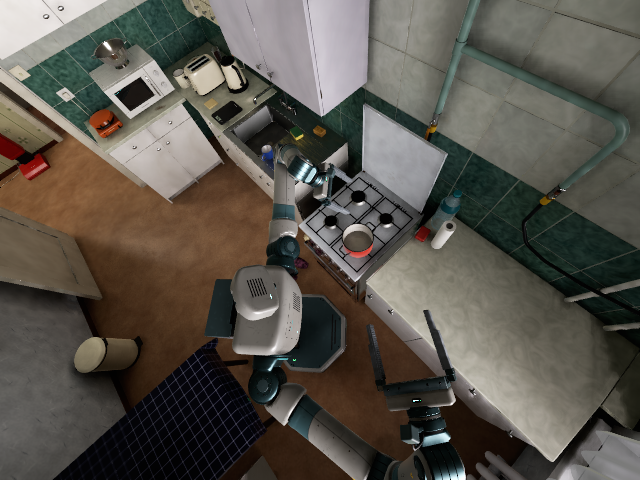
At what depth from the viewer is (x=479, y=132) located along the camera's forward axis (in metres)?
1.032

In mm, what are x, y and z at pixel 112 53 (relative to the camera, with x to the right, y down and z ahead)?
(-1662, -1494, 2082)

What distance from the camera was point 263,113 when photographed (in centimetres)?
210.9

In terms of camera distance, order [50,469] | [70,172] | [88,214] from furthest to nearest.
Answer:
[70,172] → [88,214] → [50,469]

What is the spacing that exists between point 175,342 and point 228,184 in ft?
5.462

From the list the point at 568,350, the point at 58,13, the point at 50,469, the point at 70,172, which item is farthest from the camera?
the point at 70,172

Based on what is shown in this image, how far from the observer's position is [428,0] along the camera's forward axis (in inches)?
33.52

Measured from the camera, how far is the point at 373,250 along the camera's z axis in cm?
151.2

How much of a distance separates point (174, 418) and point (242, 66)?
266.0 centimetres

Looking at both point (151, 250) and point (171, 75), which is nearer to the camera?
point (171, 75)

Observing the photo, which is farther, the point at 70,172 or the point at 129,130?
the point at 70,172

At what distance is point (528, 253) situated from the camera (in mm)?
1269

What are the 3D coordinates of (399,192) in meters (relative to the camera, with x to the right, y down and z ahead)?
(0.479, -0.286, 1.568)

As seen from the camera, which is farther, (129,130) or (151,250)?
(151,250)

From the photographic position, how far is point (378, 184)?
66.23 inches

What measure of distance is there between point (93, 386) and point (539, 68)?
10.309ft

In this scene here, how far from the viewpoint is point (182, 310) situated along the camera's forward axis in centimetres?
240.1

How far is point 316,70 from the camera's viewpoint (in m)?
1.037

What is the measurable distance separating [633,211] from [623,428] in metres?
0.956

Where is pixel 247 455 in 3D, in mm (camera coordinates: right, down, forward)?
(-529, 1571, 1896)

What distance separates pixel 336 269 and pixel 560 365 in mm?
1160

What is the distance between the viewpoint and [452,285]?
1344mm

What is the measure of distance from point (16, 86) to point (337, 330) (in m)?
2.967
